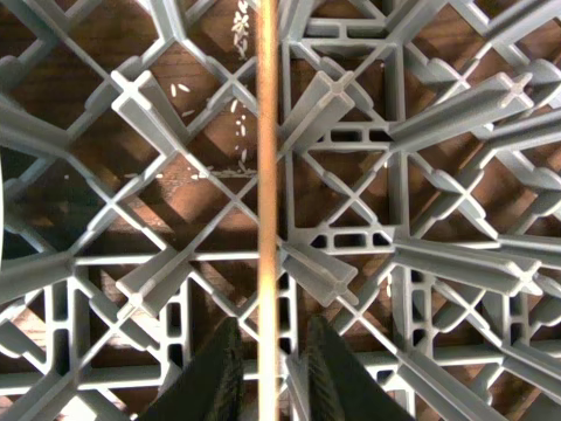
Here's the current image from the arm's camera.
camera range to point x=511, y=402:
20.4 cm
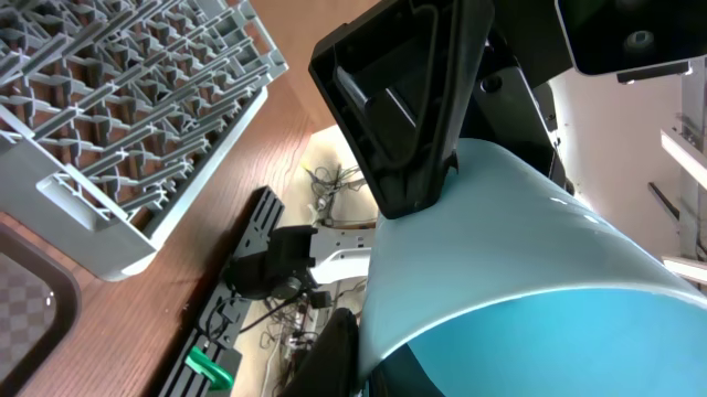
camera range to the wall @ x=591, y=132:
354.9 cm
